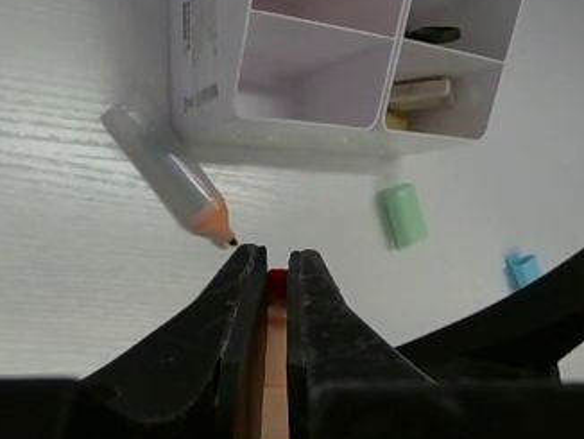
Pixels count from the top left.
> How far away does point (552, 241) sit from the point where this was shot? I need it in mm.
~591 millimetres
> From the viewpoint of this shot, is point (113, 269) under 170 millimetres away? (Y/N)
N
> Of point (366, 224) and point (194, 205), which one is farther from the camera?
point (366, 224)
